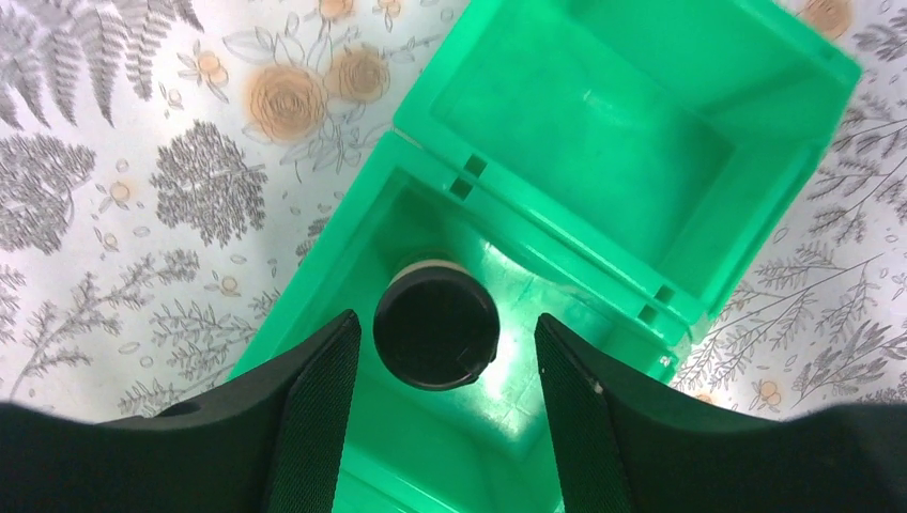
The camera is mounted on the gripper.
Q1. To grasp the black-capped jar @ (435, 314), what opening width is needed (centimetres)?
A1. Probably around 4.0 cm.

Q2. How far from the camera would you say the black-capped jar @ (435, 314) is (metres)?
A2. Approximately 0.145 m.

